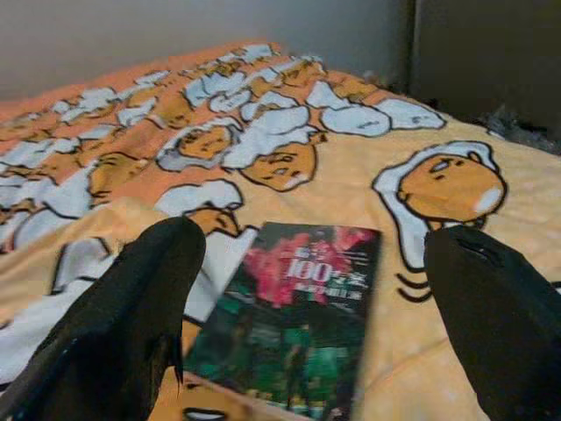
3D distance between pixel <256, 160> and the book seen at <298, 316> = 30.0cm
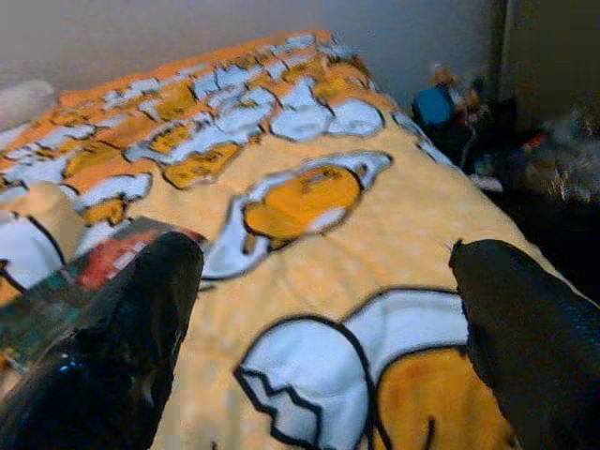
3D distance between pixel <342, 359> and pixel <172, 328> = 22.3cm
